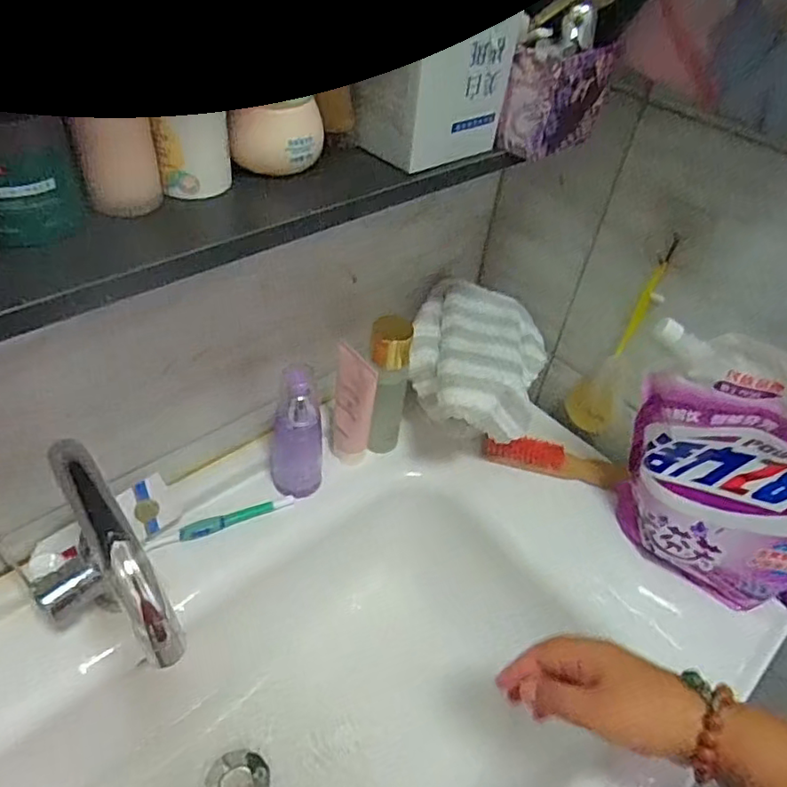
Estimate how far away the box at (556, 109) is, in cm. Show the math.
Endpoints: (498, 147), (614, 45)
Physical size ≈ 11.8 cm
Size in the image = √((614 - 498)² + (147 - 45)²) = 154 px
Focal length ≈ 590 px
Depth = focal length · physical size / size in the image = 590 · 11.8 / 154 = 45.2 cm
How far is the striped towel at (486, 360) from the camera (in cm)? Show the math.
Endpoints: (477, 284), (477, 433)
Physical size ≈ 16.5 cm
Size in the image = 433 - 284 = 149 px
Depth = focal length · physical size / size in the image = 590 · 16.5 / 149 = 65.3 cm
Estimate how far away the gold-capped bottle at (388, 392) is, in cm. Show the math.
Endpoints: (393, 314), (380, 454)
Physical size ≈ 14.8 cm
Size in the image = √((393 - 380)² + (454 - 314)²) = 141 px
Depth = focal length · physical size / size in the image = 590 · 14.8 / 141 = 61.9 cm
